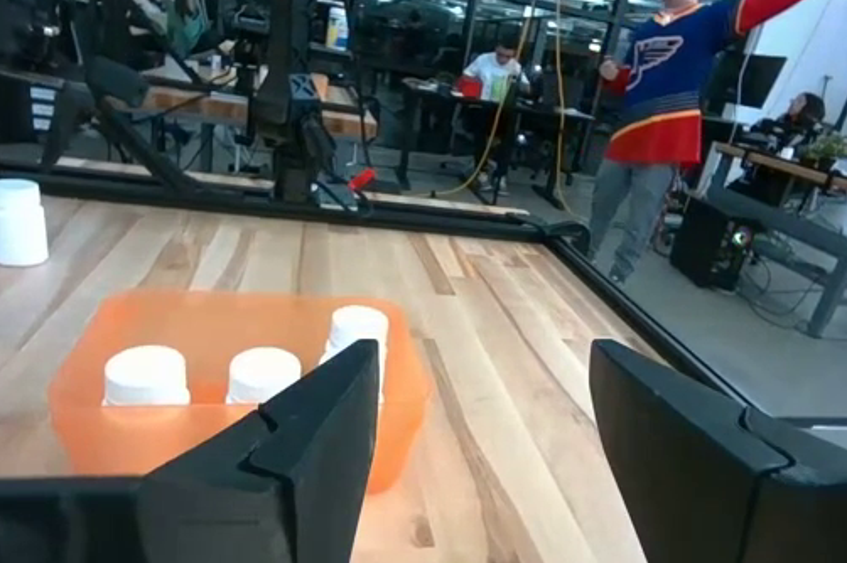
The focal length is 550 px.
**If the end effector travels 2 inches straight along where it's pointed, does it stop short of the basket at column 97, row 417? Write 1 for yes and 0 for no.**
1

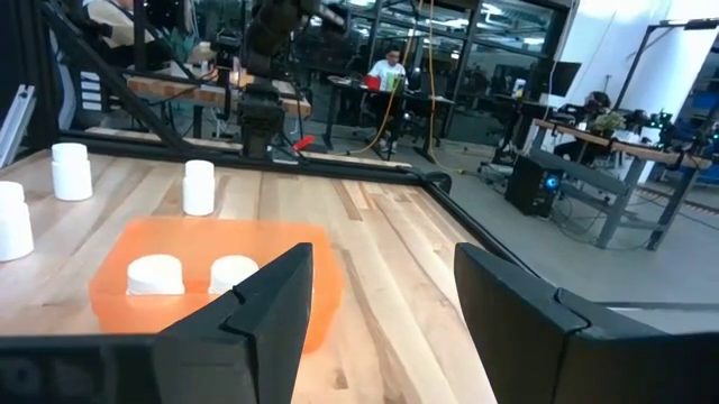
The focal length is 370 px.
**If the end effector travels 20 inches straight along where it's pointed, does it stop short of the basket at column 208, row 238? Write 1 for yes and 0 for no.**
0

